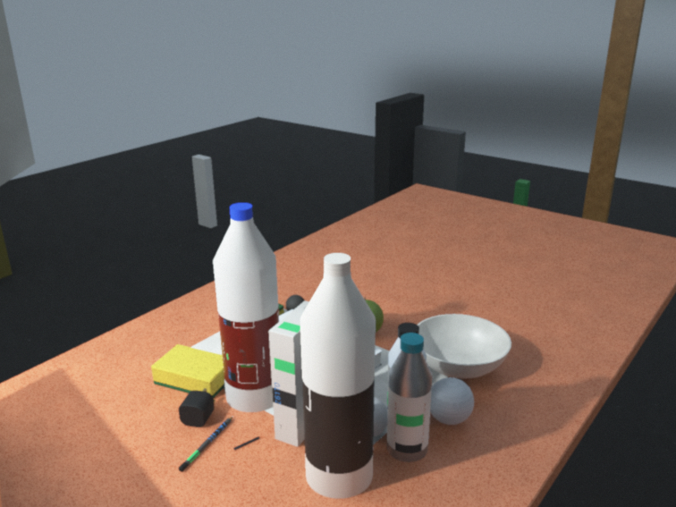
proximity winner the bowl located at [463, 345] vs the ball located at [451, 401]	ball
proximity winner the charger located at [197, 408] vs the surface at [604, 239]	charger located at [197, 408]
proximity winner the surface at [261, 261] vs the surface at [328, 351]	surface at [328, 351]
proximity winner the surface at [392, 392] vs the surface at [500, 359]	surface at [392, 392]
